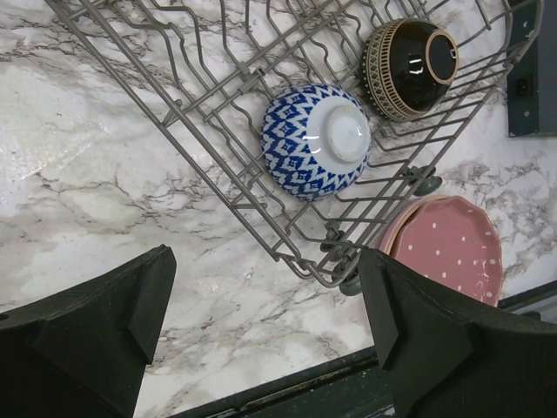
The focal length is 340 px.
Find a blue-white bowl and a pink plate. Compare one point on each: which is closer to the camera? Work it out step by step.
Blue-white bowl: pixel (316, 135), depth: about 29.0 cm
Pink plate: pixel (449, 243), depth: about 42.5 cm
Depths: 29.0 < 42.5
Closer to the camera: blue-white bowl
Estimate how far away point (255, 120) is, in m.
0.330
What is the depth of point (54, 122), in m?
0.256
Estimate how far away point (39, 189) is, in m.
0.253
